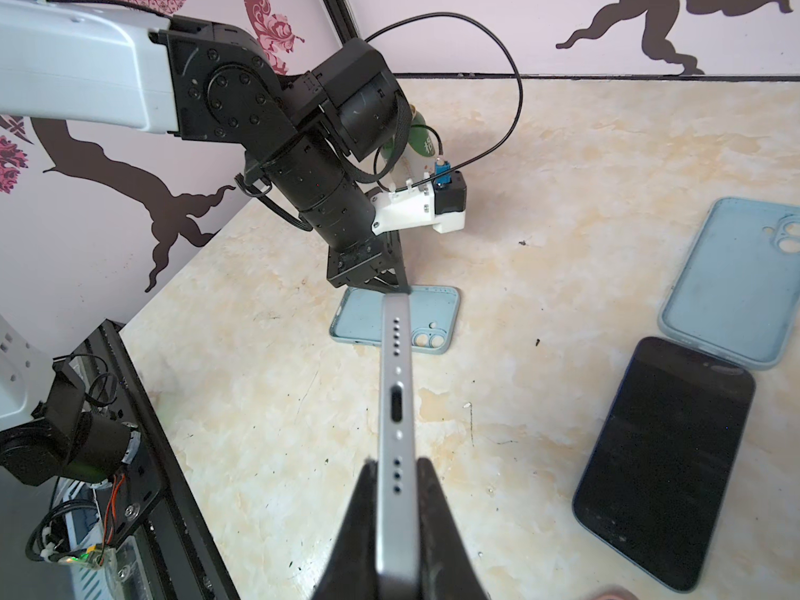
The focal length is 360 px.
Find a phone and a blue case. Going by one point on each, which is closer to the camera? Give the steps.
Phone: at (661, 462), depth ~ 24.3 cm
Blue case: at (728, 311), depth ~ 28.3 cm
Depths: 24.3 < 28.3
Closer to the camera: phone
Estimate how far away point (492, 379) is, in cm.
32.6
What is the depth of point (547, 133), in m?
0.49
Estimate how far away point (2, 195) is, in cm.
52.6
